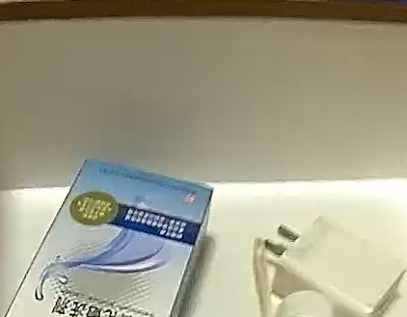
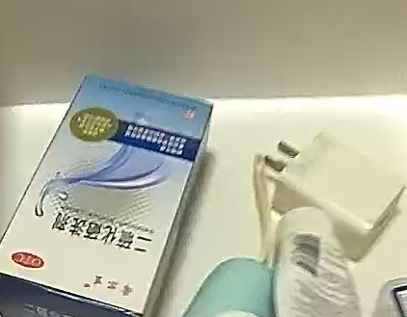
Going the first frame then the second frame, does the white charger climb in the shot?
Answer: yes
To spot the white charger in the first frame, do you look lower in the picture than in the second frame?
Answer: yes
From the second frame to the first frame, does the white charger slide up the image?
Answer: no
